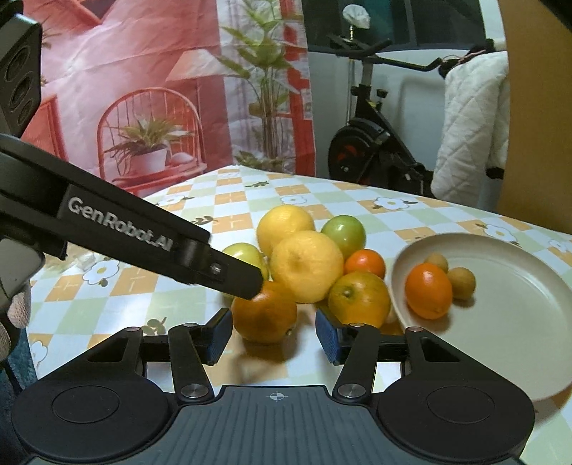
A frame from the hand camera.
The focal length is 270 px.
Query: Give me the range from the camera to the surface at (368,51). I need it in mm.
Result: It's roughly 726 mm from the lens.
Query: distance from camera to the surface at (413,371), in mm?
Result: Looks like 62 mm.
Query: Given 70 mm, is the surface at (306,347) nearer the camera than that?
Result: Nope
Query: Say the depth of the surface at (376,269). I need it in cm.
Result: I'd say 19.9 cm.
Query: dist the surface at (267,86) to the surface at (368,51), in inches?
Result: About 16.9 in.
